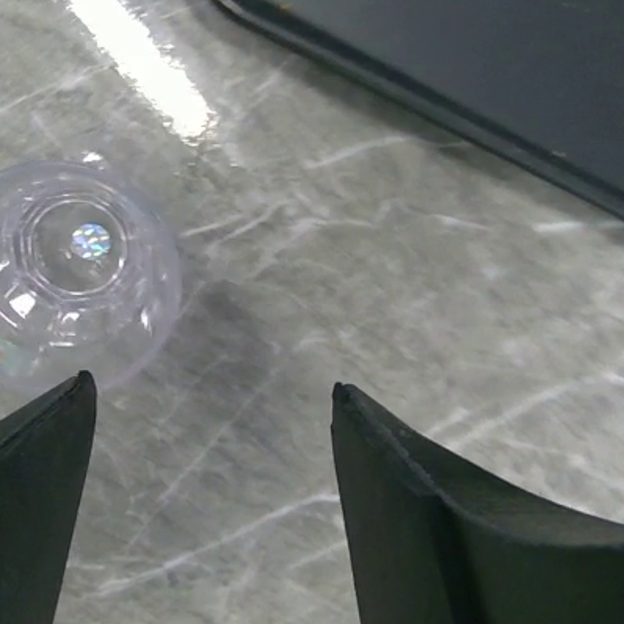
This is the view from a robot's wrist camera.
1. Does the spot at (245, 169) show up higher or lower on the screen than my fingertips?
higher
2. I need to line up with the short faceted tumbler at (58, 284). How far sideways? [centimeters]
6.2 to the left
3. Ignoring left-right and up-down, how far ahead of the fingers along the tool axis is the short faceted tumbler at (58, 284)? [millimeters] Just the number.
75
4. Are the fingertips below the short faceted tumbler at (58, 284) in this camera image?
yes
